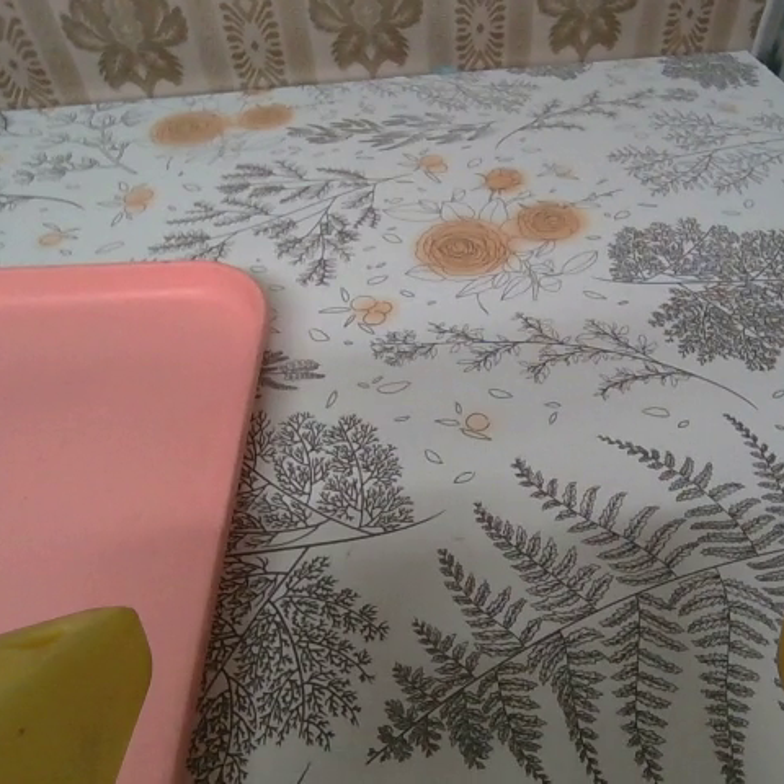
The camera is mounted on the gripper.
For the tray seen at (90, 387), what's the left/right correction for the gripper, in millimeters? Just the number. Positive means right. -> -124
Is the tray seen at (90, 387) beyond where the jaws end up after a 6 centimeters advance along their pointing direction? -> Yes
